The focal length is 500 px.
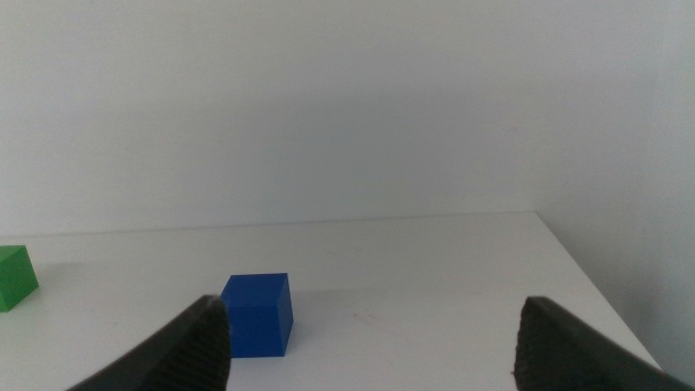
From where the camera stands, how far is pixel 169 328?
96mm

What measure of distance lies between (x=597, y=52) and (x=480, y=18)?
0.144 metres

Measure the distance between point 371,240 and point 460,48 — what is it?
25.3cm

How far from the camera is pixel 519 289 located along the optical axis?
484 millimetres

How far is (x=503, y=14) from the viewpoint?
0.582m

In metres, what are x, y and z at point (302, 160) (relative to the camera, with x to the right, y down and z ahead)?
(-0.059, -0.045, 0.650)

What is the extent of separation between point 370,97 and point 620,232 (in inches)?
14.84

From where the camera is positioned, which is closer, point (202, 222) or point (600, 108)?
point (600, 108)

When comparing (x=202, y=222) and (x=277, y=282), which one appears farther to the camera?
(x=202, y=222)

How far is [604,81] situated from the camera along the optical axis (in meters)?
0.603

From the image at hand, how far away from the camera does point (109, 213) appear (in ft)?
2.246

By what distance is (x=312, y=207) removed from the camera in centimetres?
67.3

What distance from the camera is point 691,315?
1.841ft

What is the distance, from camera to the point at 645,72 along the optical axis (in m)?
0.598

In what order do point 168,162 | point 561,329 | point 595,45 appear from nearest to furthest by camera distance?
point 561,329 → point 595,45 → point 168,162

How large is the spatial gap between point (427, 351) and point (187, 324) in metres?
0.338

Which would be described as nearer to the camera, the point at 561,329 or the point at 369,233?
the point at 561,329

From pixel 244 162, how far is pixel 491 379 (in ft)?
1.351

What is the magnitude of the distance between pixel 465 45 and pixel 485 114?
8.7 centimetres

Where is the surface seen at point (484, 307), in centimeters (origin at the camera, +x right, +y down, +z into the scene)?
(12.5, 10.3, 45.9)

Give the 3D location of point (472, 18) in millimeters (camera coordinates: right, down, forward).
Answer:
(144, -205, 584)

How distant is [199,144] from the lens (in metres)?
0.647

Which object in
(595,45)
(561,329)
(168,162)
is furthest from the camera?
(168,162)
